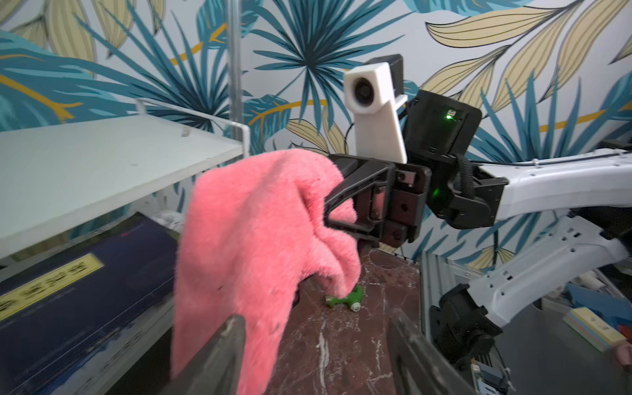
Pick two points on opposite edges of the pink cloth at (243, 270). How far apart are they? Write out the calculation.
Physical size ≈ 12.7 cm
Edge pixels: (176, 267), (358, 276)
Size in the image = √((358 − 176)² + (276 − 267)²) = 182 px
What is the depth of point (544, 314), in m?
0.582
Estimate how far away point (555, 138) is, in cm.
51.2
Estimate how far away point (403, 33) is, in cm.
53.7
